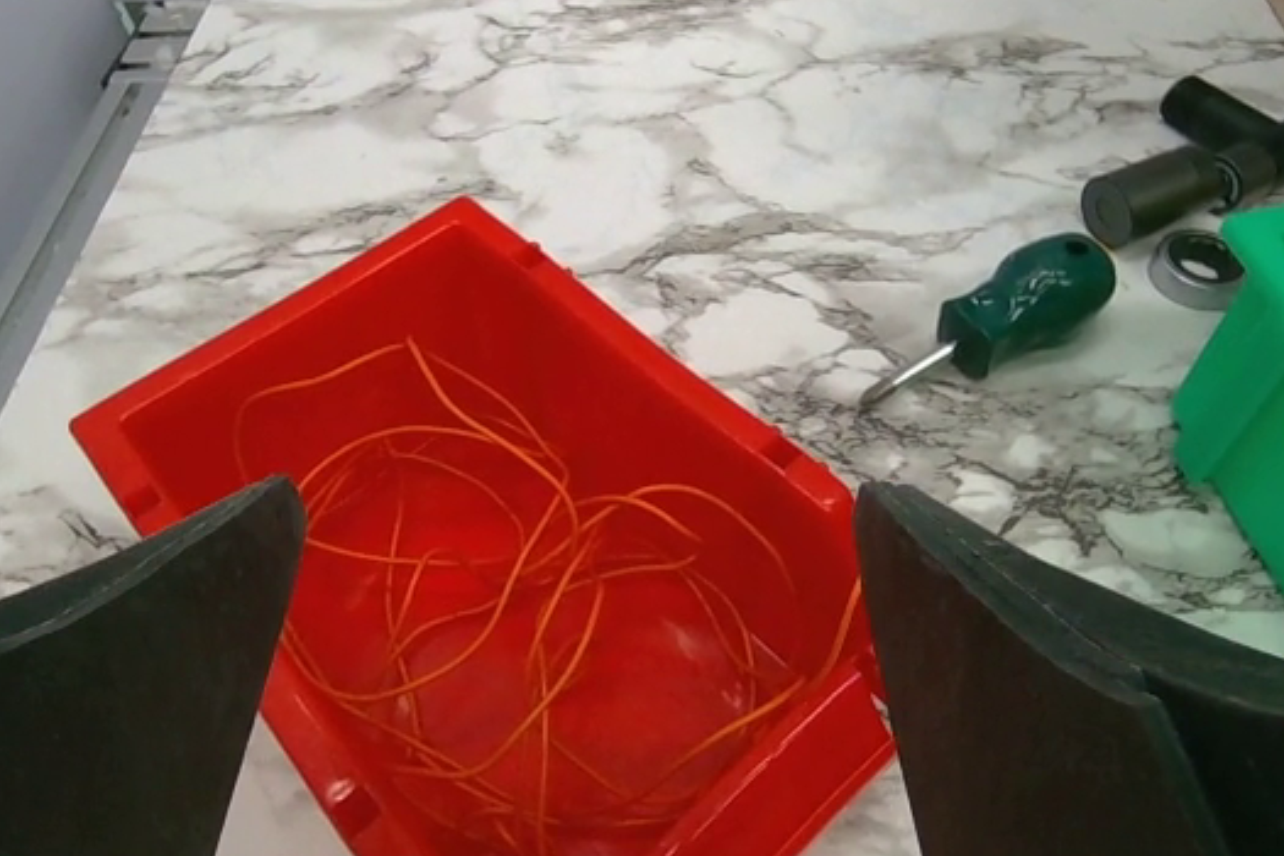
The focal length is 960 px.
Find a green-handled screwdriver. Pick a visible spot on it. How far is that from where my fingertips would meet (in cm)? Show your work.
Where the fingertips would meet: pixel (581, 511), depth ≈ 14.9 cm
Green-handled screwdriver: pixel (1025, 304), depth ≈ 31.0 cm
Forward = object depth − fingertip depth = 31.0 − 14.9 = 16.1 cm
Right of the fingertips ≈ 13.7 cm
Down from the fingertips ≈ -4.7 cm
Straight-line distance = √(forward² + right² + down²) = √(16.1² + 13.7² + (-4.7)²) = 21.7 cm
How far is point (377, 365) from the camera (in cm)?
26.8
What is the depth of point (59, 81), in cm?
47.4
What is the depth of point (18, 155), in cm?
43.9
